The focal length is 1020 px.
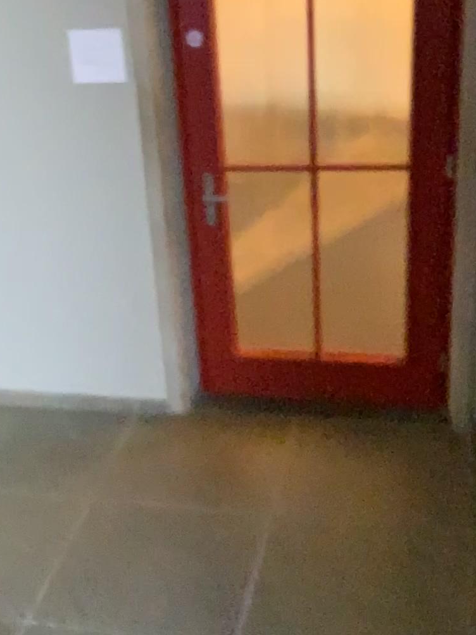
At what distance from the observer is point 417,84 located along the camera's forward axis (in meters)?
3.86

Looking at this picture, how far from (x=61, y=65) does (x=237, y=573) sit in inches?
79.9

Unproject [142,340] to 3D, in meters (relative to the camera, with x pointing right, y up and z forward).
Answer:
(-0.42, -0.10, 4.46)

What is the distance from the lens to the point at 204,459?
4.31m

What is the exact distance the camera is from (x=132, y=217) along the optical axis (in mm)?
4189

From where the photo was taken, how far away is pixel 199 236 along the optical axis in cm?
432

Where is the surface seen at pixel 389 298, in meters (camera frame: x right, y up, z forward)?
(0.63, 0.08, 4.27)

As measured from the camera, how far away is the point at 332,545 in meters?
3.77

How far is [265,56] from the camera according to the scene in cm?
391

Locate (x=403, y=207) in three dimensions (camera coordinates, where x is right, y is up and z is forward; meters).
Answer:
(0.65, 0.43, 4.08)

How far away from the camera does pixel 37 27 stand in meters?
3.90

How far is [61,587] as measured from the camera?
3.64 metres

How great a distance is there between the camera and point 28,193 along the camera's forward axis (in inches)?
167
